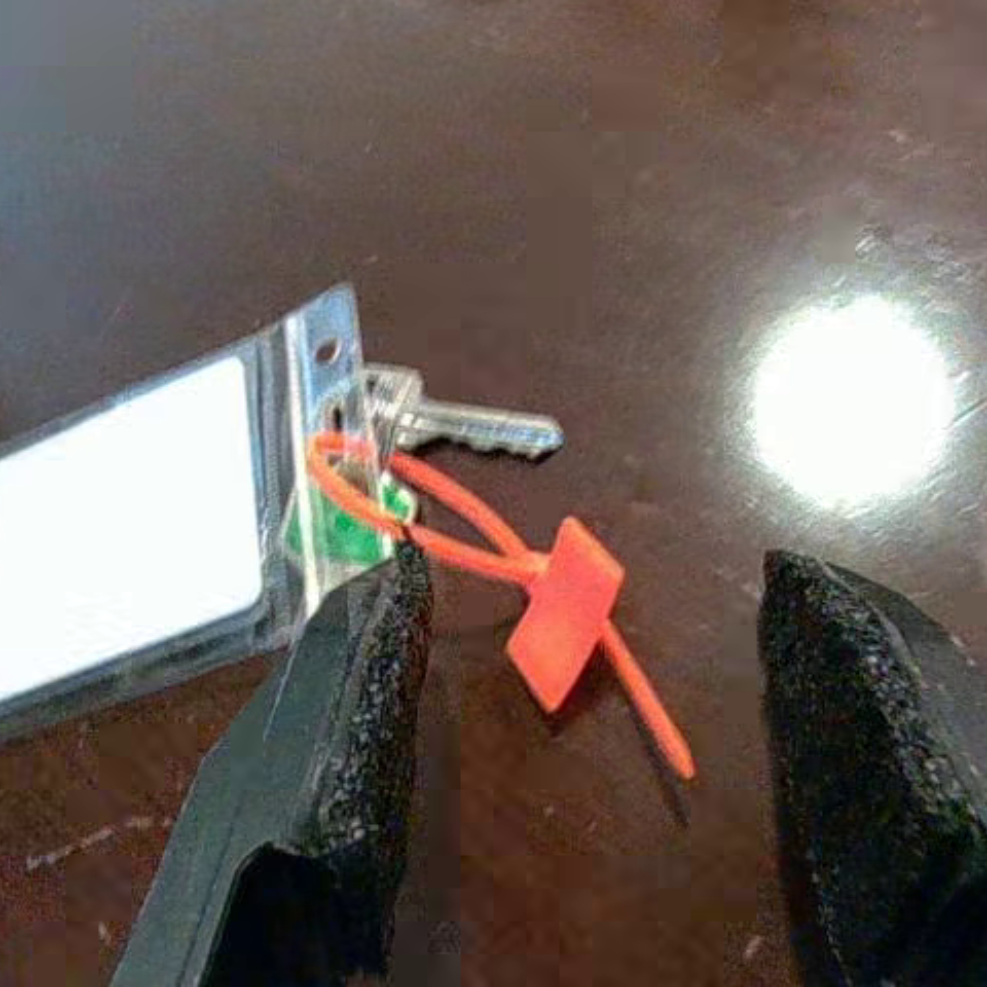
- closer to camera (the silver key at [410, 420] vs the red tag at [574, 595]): The red tag.
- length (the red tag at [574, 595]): 2.3 centimetres.
